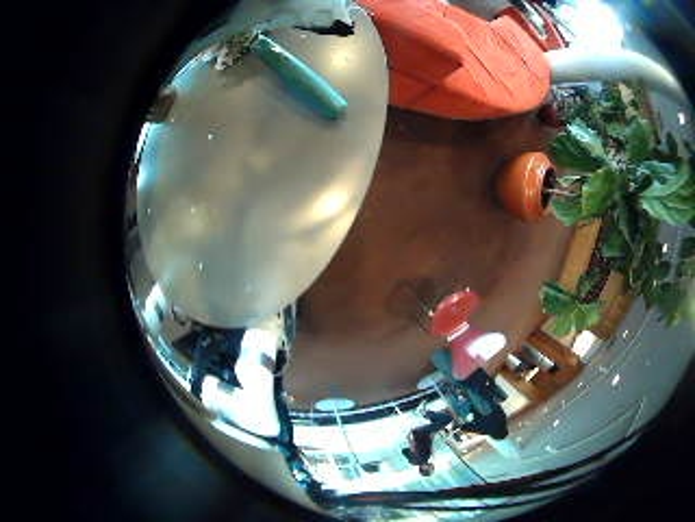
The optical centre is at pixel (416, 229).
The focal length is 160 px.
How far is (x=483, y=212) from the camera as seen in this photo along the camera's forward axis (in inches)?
60.79

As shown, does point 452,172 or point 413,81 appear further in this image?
point 452,172

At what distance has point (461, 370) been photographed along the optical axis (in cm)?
89.3

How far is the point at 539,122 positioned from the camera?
1.670 meters

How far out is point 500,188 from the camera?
135.8cm

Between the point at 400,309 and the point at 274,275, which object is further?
the point at 400,309

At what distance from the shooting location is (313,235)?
0.267 meters

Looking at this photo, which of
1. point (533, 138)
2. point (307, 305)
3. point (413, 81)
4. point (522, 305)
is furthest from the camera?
point (522, 305)

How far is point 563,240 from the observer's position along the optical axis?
342.6 centimetres

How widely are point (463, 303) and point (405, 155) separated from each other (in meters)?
1.147

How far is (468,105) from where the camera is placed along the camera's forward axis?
32.14 inches

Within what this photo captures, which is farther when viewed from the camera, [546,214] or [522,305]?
[522,305]

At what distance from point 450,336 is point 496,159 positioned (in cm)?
166.3

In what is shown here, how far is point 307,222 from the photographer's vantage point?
256mm

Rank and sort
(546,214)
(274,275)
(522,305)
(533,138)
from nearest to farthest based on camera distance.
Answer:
1. (274,275)
2. (546,214)
3. (533,138)
4. (522,305)

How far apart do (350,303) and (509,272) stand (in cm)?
216.5

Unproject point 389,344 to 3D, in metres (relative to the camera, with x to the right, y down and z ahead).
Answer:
(-0.288, 1.217, 1.492)

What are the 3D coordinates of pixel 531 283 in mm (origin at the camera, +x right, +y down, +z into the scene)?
(2411, 1140, 2904)

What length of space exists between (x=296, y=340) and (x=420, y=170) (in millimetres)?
1737

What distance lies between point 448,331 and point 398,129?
1.534 m

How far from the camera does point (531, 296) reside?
3.199 m

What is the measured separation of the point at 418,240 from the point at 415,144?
2.352ft

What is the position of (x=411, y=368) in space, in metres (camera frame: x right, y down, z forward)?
(-0.077, 1.936, 1.836)
